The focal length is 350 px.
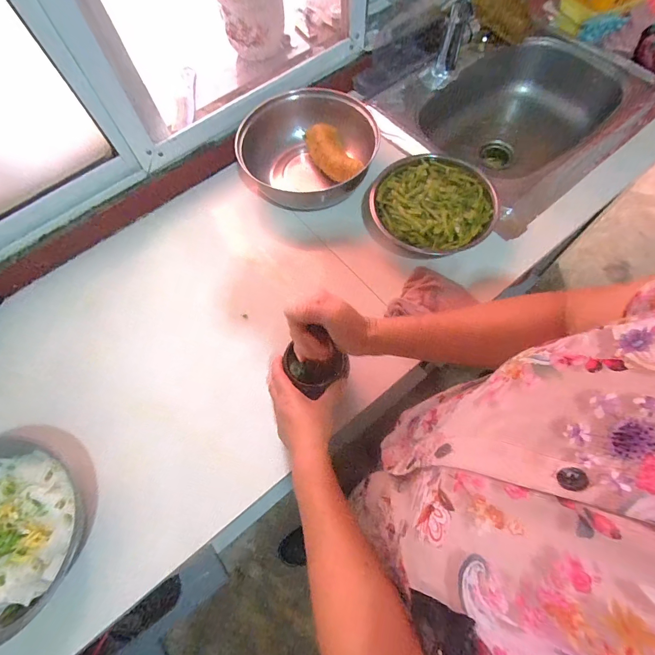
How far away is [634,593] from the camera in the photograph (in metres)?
0.13

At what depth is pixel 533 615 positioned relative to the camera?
14.0 cm

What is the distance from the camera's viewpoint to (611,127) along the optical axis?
741mm

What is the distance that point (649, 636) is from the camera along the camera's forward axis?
0.393ft

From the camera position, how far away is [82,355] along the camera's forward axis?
0.68 m

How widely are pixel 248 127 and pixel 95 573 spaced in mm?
782

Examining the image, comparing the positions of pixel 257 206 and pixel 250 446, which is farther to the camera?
pixel 257 206

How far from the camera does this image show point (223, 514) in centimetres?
49.4

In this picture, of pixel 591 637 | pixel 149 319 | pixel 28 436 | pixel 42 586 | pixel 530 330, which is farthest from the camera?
pixel 149 319

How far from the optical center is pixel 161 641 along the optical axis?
101.1 centimetres

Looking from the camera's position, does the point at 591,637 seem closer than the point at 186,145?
Yes

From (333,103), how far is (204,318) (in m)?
0.51

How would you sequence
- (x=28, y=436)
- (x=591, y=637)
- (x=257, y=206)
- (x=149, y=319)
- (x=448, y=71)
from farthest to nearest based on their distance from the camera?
1. (x=448, y=71)
2. (x=257, y=206)
3. (x=149, y=319)
4. (x=28, y=436)
5. (x=591, y=637)

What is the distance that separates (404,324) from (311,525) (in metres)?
0.22

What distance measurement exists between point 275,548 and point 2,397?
3.017 ft

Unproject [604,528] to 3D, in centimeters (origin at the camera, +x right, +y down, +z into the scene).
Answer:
(11.5, 8.4, 14.5)

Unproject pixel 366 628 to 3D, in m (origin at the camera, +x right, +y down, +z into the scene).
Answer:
(0.028, 0.218, 0.253)

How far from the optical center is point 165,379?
58.7 cm

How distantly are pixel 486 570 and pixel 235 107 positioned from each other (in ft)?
2.63

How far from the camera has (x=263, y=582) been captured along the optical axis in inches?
43.97

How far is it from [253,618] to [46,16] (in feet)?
4.63

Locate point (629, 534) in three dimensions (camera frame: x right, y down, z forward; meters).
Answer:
(0.120, 0.082, 0.138)

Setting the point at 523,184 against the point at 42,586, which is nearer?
the point at 42,586
